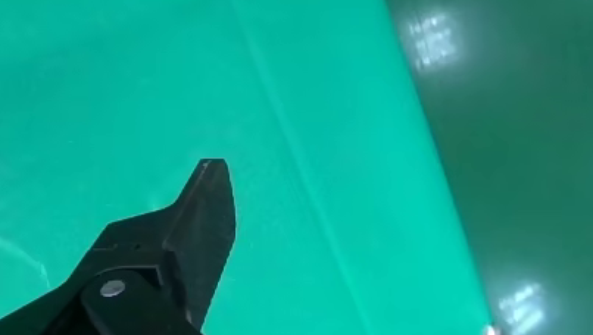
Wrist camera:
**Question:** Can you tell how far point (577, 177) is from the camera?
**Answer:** 19 inches

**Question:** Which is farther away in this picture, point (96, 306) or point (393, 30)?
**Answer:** Point (393, 30)

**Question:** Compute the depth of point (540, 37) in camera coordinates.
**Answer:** 18 inches

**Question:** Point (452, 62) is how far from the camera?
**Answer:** 18 inches

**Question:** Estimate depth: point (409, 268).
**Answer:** 18 inches

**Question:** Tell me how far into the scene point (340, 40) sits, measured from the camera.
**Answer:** 16 inches

